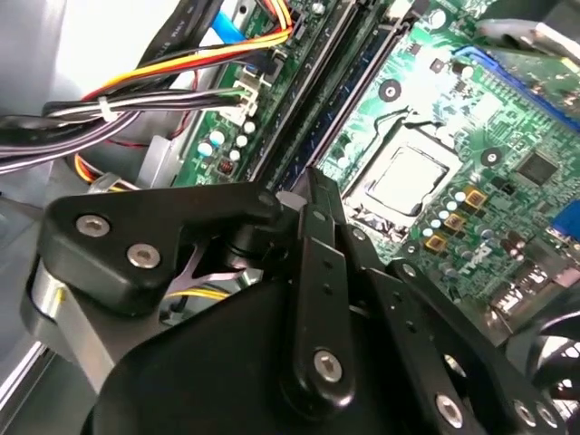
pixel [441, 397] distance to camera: 67 mm
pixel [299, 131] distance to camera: 194 mm
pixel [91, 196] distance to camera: 79 mm
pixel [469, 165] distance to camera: 211 mm
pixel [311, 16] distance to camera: 166 mm
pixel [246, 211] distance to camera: 104 mm
